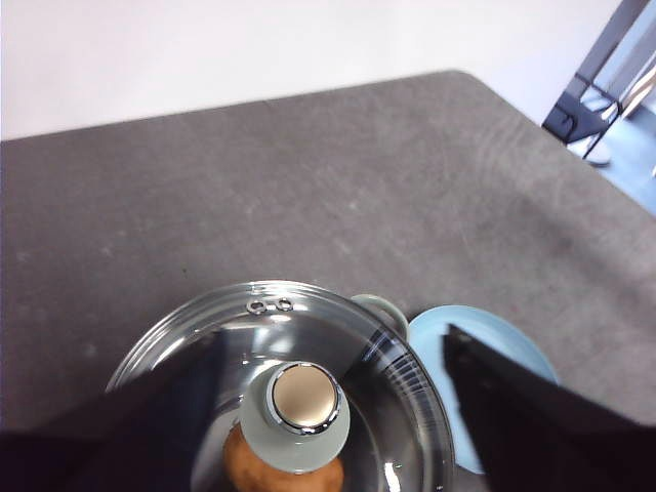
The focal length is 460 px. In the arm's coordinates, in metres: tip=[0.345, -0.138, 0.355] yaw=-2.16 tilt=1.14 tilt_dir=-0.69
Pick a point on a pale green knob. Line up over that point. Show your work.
Pale green knob: at (297, 416)
Spot straight below the gripper: below the image
Offset right in the image: about 0.008 m
Offset up in the image: about 0.044 m
Image right, in the arm's axes = (cos(yaw), sin(yaw)) = (cos(-2.16), sin(-2.16)) = (-0.556, -0.831)
Image up, in the arm's axes = (-sin(yaw), cos(yaw)) = (0.831, -0.556)
Move = offset right * image right + offset up * image up = 0.008 * (-0.556, -0.831) + 0.044 * (0.831, -0.556) = (0.032, -0.031) m
Target = tip + move = (0.345, -0.138) + (0.032, -0.031) = (0.377, -0.169) m
Distance to move = sqrt(0.032^2 + (-0.031)^2) = 0.045 m
Lined up to begin with (within 0.02 m)? 0.045 >= 0.02, so no
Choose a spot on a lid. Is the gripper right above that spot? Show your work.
Lid: at (287, 350)
Spot straight below the gripper: below the image
Offset right in the image: about 0.008 m
Offset up in the image: about 0.143 m
Image right, in the arm's axes = (cos(yaw), sin(yaw)) = (cos(-2.16), sin(-2.16)) = (-0.556, -0.831)
Image up, in the arm's axes = (-sin(yaw), cos(yaw)) = (0.831, -0.556)
Move = offset right * image right + offset up * image up = 0.008 * (-0.556, -0.831) + 0.143 * (0.831, -0.556) = (0.114, -0.086) m
Target = tip + move = (0.345, -0.138) + (0.114, -0.086) = (0.459, -0.224) m
Distance to move = sqrt(0.114^2 + (-0.086)^2) = 0.143 m
Lined up (within 0.02 m)? 0.143 >= 0.02, so no
